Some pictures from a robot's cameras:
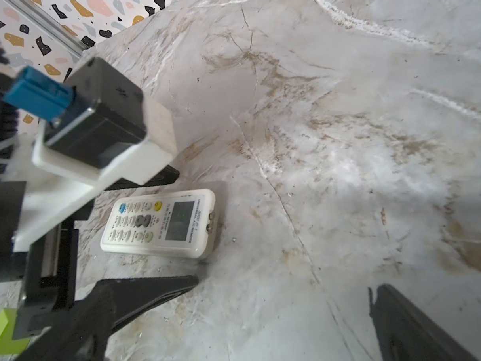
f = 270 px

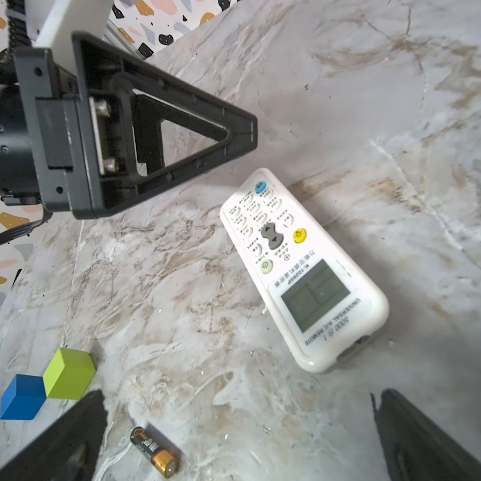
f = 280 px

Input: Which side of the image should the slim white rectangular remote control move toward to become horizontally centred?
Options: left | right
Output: left
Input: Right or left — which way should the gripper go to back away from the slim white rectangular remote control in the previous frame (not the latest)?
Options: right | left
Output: right
